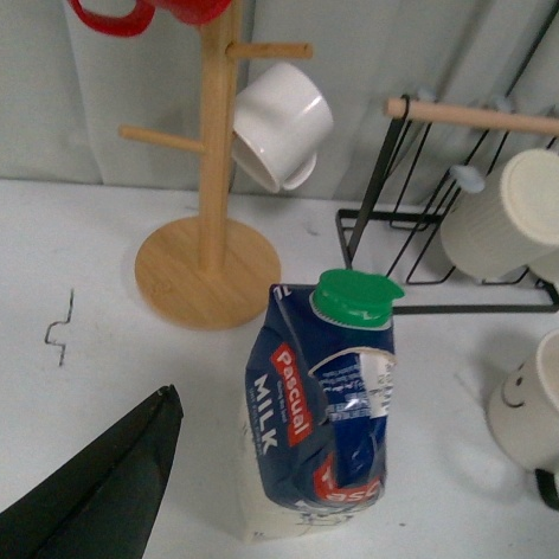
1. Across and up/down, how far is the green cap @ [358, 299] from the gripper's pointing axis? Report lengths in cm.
Right 0.5 centimeters / down 2.2 centimeters
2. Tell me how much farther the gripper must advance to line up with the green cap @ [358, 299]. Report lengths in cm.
About 7.5 centimeters
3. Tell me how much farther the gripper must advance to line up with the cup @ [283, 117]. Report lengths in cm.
About 26.7 centimeters
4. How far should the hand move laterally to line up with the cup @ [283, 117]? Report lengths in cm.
Left 3.5 centimeters
